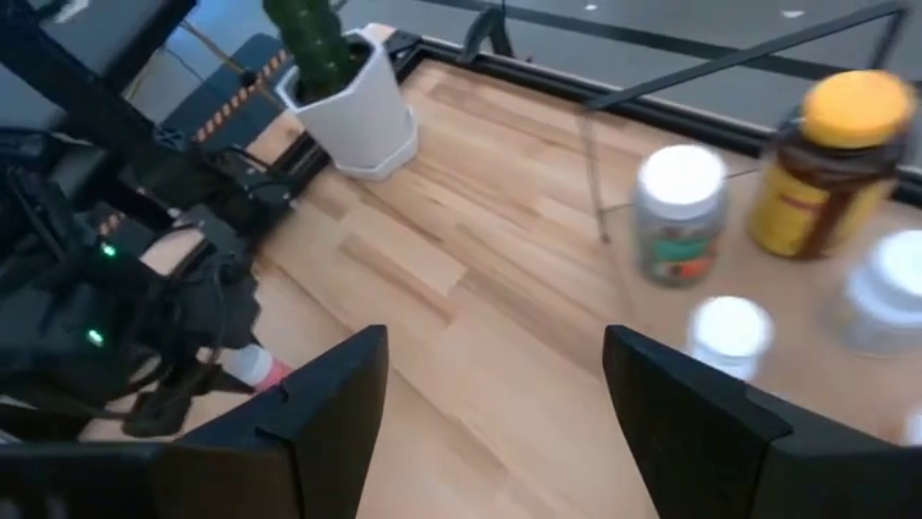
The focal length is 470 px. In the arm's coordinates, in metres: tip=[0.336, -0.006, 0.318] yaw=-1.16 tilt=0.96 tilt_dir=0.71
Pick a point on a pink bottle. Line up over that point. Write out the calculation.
Pink bottle: at (248, 362)
Going straight down, the gripper lands at: (627, 486)
Offset right in the image ≈ -0.327 m
Offset up in the image ≈ 0.111 m
Image right, in the arm's axes = (cos(yaw), sin(yaw)) = (cos(-1.16), sin(-1.16)) = (0.399, -0.917)
Image up, in the arm's axes = (-sin(yaw), cos(yaw)) = (0.917, 0.399)
Move = offset right × image right + offset up × image up = -0.327 × (0.399, -0.917) + 0.111 × (0.917, 0.399) = (-0.029, 0.344) m
Target = tip + move = (0.336, -0.006) + (-0.029, 0.344) = (0.307, 0.338) m
Length of the move = √((-0.029)² + 0.344²) = 0.345 m
Already lined up (within 0.02 m)? 0.345 ≥ 0.02, so no
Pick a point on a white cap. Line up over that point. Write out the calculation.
White cap: at (683, 172)
Going straight down, the gripper lands at: (627, 486)
Offset right in the image ≈ 0.079 m
Offset up in the image ≈ 0.169 m
Image right, in the arm's axes = (cos(yaw), sin(yaw)) = (cos(-1.16), sin(-1.16)) = (0.399, -0.917)
Image up, in the arm's axes = (-sin(yaw), cos(yaw)) = (0.917, 0.399)
Move = offset right × image right + offset up × image up = 0.079 × (0.399, -0.917) + 0.169 × (0.917, 0.399) = (0.186, -0.005) m
Target = tip + move = (0.336, -0.006) + (0.186, -0.005) = (0.522, -0.011) m
Length of the move = √(0.186² + (-0.005)²) = 0.186 m
Already lined up (within 0.02 m)? 0.186 ≥ 0.02, so no
